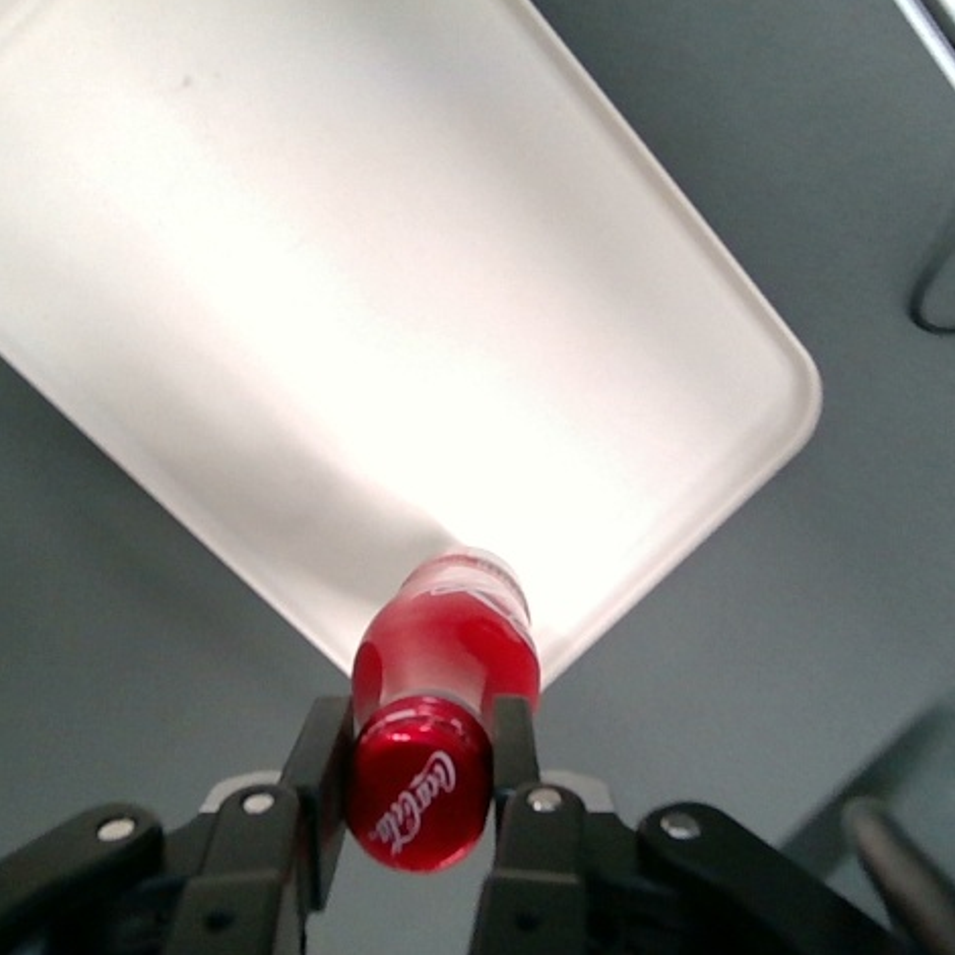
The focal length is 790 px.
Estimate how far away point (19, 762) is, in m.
0.358
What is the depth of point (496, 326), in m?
0.353
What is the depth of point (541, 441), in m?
0.365
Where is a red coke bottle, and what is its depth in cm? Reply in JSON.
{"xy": [448, 639], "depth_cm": 17.3}
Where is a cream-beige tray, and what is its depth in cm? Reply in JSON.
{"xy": [309, 287], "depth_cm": 33.8}
